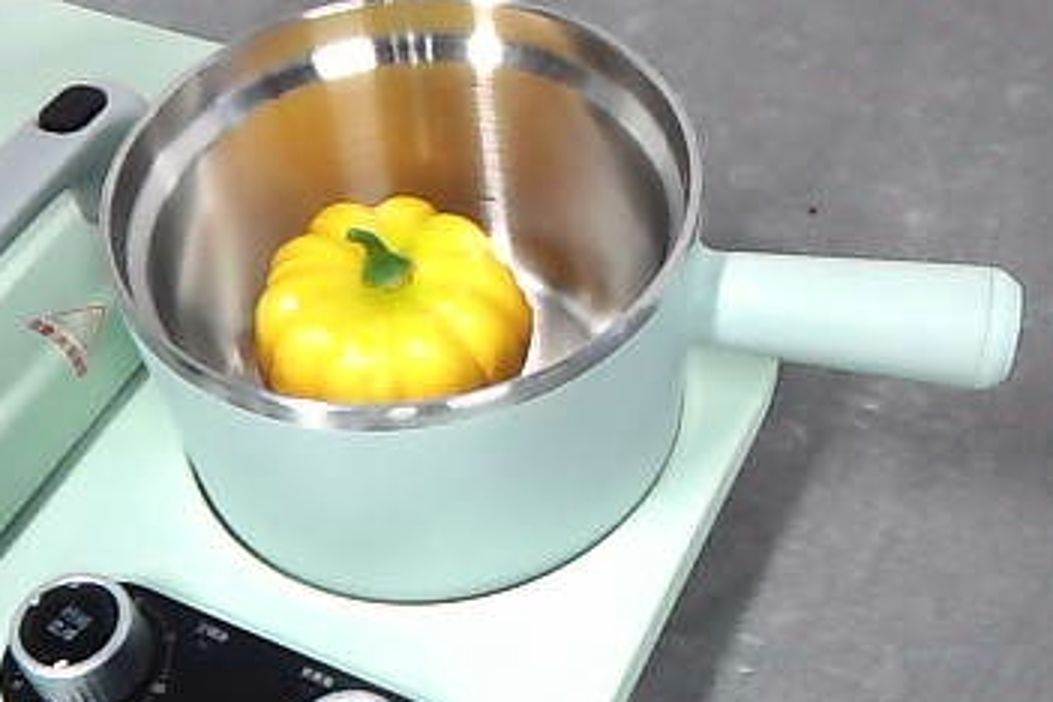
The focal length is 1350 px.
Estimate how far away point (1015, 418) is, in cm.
46.9
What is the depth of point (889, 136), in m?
0.555
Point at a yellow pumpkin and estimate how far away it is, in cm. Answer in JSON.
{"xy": [391, 301], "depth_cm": 37.6}
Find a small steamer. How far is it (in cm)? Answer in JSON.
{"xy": [409, 463], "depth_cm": 32.4}
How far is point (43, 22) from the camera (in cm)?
49.0
